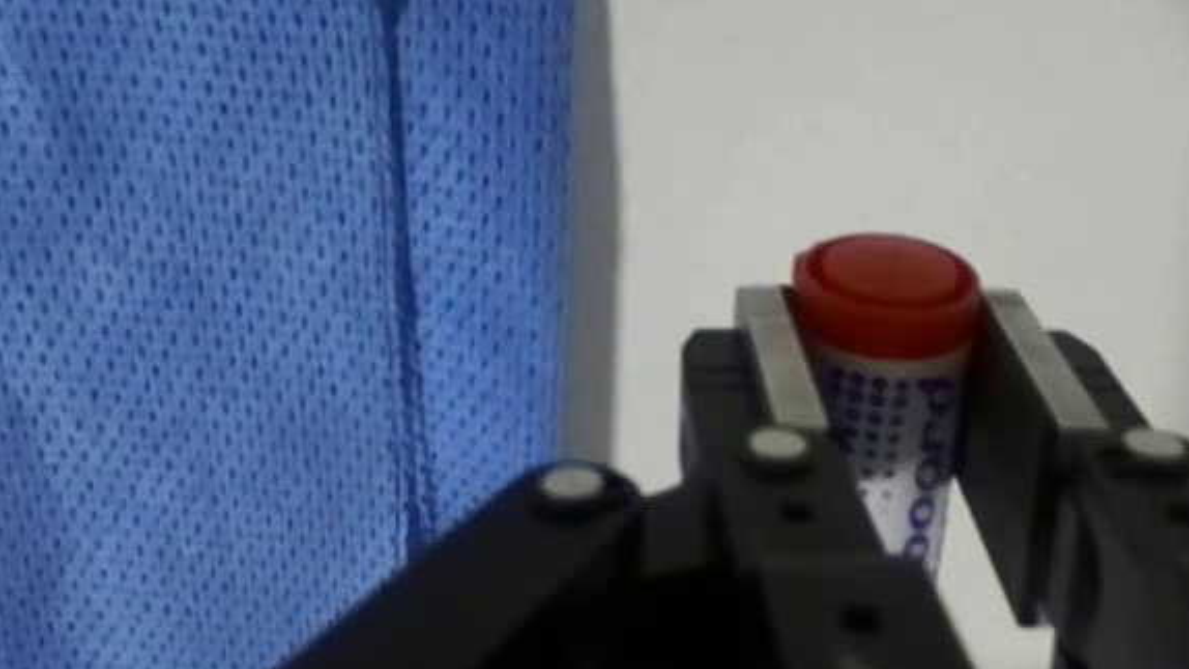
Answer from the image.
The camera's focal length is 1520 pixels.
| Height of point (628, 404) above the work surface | 0 in |
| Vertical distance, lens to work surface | 8 in |
